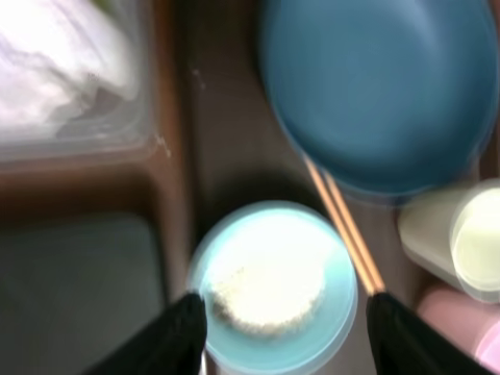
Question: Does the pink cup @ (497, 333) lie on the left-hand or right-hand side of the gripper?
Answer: Right, as far as I can tell.

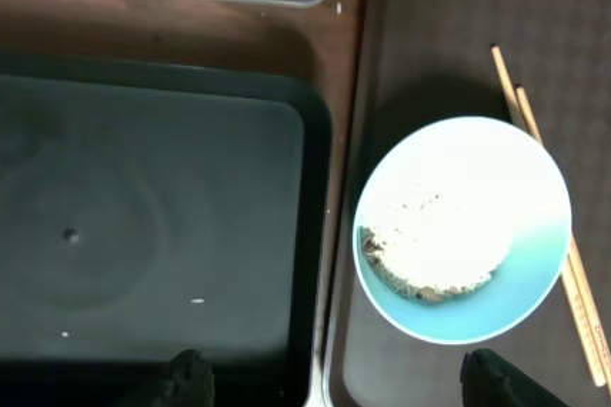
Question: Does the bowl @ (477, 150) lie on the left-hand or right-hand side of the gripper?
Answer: Right, as far as I can tell.

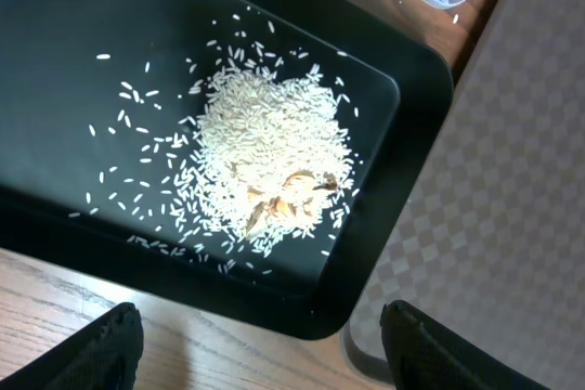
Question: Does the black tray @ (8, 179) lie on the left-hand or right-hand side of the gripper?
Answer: Left, as far as I can tell.

